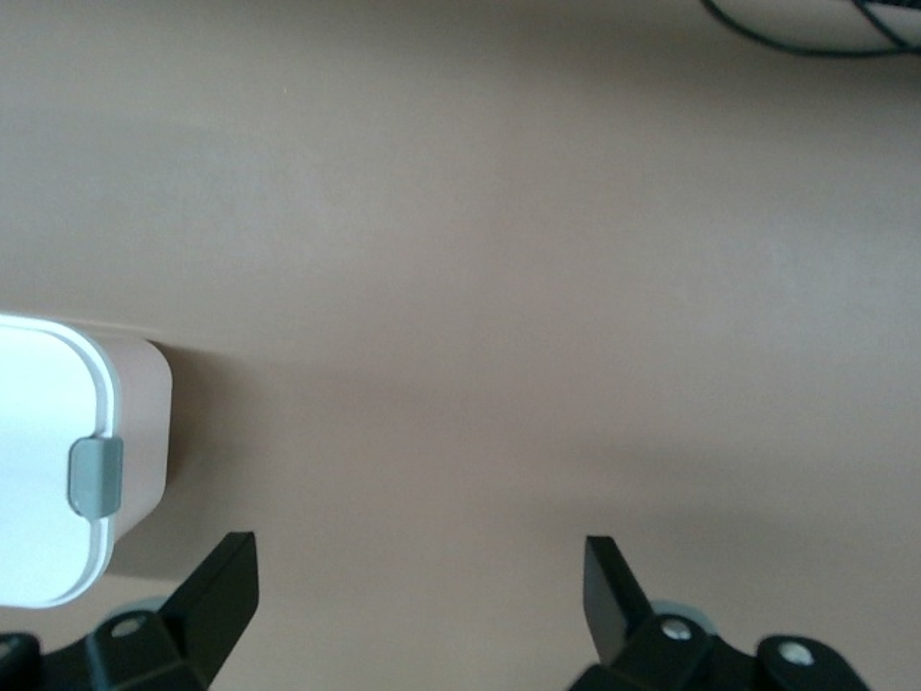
the box @ 84,402 left/right of gripper:
left
forward reach from the gripper tips to the box @ 84,402 (centimeters):
27
